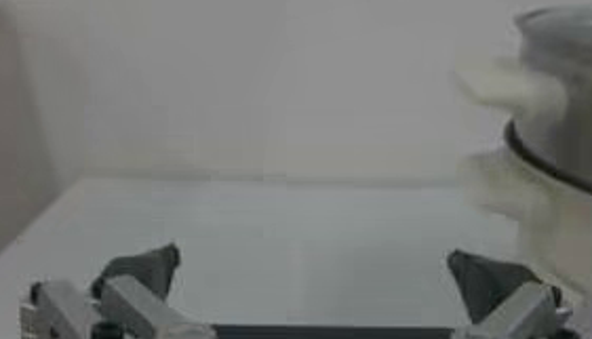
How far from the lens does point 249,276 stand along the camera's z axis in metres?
0.58

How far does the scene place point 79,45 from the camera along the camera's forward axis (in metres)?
0.75

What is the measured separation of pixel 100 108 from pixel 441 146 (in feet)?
1.24

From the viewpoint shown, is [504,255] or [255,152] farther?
[255,152]

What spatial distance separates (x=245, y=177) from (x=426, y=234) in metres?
0.22

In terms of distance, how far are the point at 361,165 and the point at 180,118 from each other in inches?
8.13

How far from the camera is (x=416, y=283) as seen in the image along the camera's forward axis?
0.57 meters

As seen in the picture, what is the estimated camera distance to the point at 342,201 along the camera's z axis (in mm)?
723

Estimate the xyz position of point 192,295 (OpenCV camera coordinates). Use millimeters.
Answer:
(-80, 97, 552)

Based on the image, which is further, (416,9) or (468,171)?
(416,9)

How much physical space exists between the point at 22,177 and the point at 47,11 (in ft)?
0.64

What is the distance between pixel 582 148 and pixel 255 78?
1.471 feet

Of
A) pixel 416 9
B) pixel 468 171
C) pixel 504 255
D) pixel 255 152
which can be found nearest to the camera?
pixel 468 171

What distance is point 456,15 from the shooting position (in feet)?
2.36

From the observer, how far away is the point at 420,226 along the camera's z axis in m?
0.67

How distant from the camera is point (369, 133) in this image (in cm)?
76.1

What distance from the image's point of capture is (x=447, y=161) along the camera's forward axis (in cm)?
76.6

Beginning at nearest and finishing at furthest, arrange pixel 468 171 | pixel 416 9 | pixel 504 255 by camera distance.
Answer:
pixel 468 171 → pixel 504 255 → pixel 416 9

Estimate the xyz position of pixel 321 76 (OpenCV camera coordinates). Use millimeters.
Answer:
(27, -101, 744)

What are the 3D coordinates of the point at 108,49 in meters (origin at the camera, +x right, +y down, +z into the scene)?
(-0.205, -0.131, 0.746)

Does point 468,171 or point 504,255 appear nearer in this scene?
point 468,171

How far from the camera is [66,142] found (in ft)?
2.56

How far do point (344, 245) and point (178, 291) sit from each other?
15.7cm
